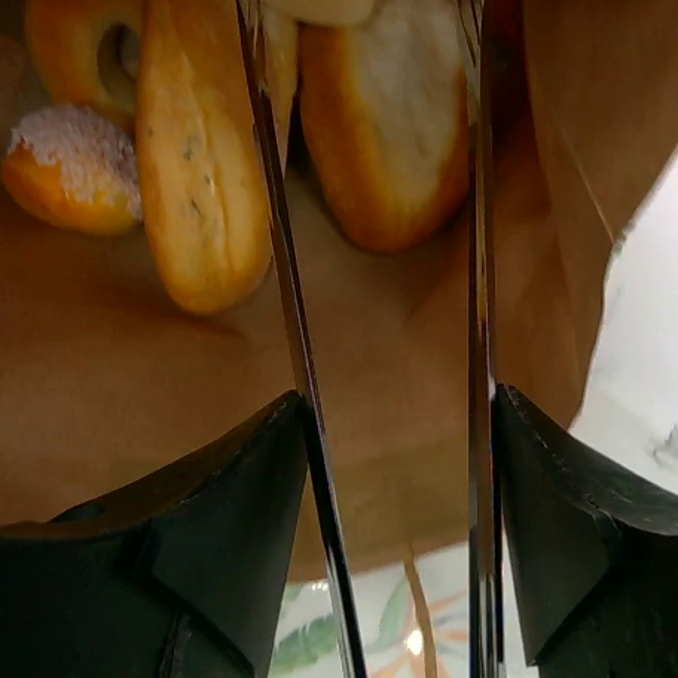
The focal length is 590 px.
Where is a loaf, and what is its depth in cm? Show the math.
Pixel: (391, 128)
Edges: (372, 16), (402, 249)
Apparent span = sqrt((402 - 372)^2 + (249 - 16)^2) = 235 px
Physical span ≈ 10.1 cm
Distance = focal length * physical span / apparent span = 590 * 10.1 / 235 = 25.4 cm
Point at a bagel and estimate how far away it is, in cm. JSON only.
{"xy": [70, 31], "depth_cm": 24.9}
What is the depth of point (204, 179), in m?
0.247
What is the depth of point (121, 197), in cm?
24.7
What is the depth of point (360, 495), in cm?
23.4
